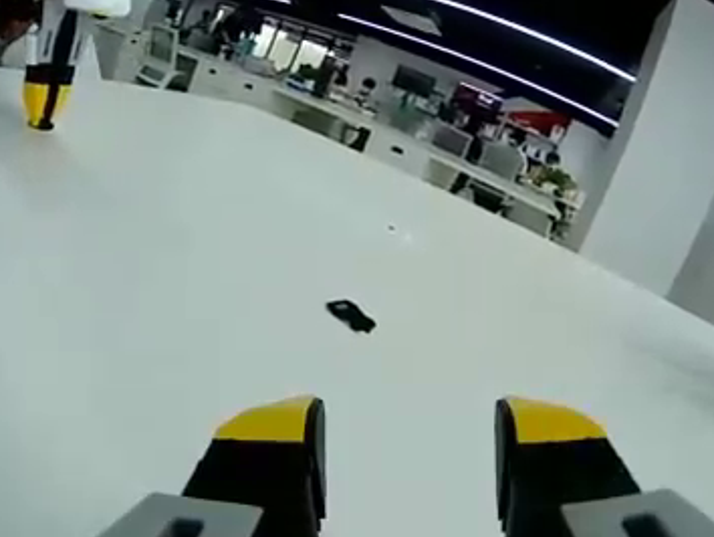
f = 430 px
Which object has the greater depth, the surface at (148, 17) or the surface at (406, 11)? The surface at (406, 11)
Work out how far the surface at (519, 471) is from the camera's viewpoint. 0.08 meters
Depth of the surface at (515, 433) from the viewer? 0.09 meters
